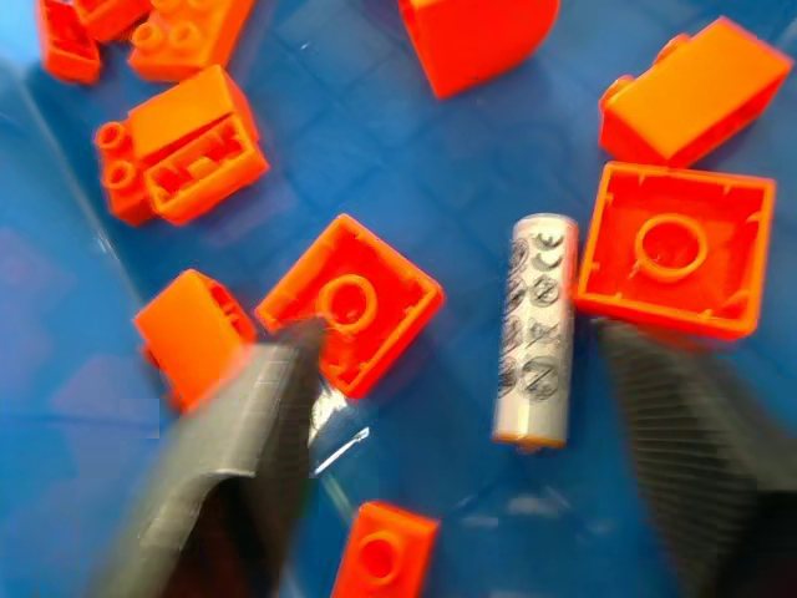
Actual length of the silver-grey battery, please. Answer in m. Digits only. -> 0.052
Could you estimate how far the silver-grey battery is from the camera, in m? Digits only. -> 0.102
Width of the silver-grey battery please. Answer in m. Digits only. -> 0.015
